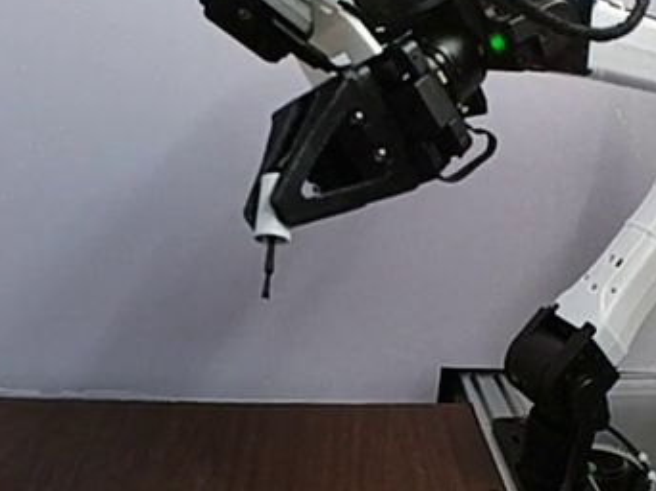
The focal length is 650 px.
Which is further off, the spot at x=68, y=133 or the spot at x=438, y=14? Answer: The spot at x=68, y=133
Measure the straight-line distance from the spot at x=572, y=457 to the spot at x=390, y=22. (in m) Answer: Roughly 0.367 meters
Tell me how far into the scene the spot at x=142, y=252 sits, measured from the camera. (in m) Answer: Roughly 0.705 meters
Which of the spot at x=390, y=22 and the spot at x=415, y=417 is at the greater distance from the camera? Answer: The spot at x=415, y=417
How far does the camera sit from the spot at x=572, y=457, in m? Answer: Roughly 0.491 meters
